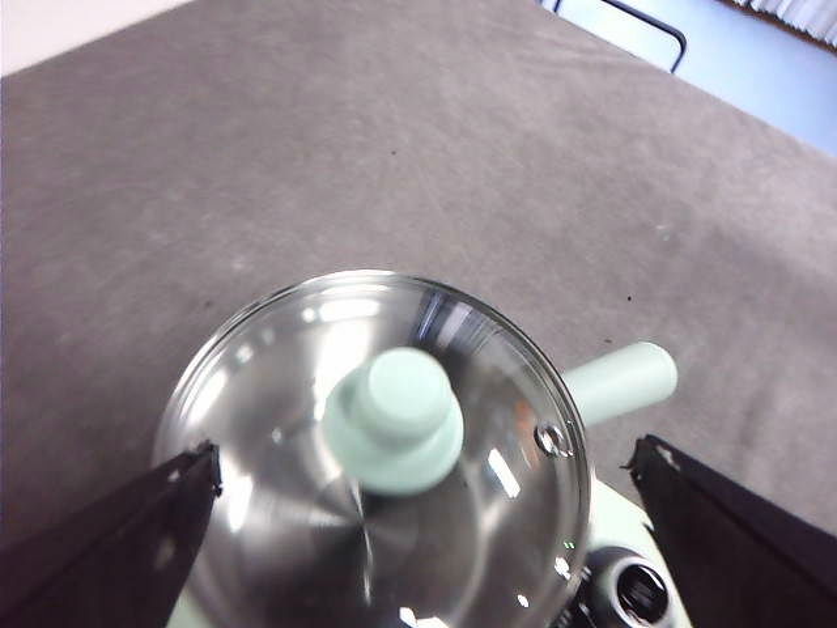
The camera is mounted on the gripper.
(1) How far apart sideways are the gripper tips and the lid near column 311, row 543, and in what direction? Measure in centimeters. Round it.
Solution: left: 4
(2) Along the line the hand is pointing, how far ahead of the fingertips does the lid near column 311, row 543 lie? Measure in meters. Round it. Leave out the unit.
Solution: 0.06
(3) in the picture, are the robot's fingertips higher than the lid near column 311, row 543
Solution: yes
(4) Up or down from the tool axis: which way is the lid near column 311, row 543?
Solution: down
